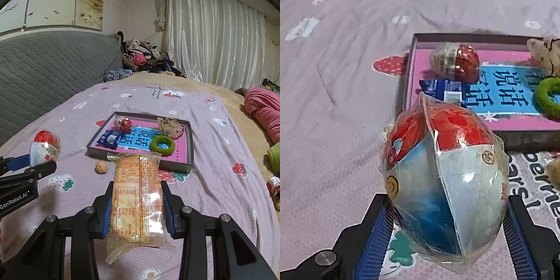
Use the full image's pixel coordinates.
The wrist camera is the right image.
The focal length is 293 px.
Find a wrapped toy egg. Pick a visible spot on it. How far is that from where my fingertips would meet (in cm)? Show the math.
Where the fingertips would meet: pixel (450, 202), depth ≈ 13.1 cm
Wrapped toy egg: pixel (446, 176), depth ≈ 9.8 cm
Forward = object depth - fingertip depth = 9.8 - 13.1 = -3.3 cm
Right of the fingertips ≈ -0.1 cm
Down from the fingertips ≈ -1.8 cm
Straight-line distance = √(forward² + right² + down²) = √((-3.3)² + (-0.1)² + (-1.8)²) = 3.8 cm
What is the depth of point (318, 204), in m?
0.263
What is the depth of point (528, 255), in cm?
8.3
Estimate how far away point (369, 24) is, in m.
0.544
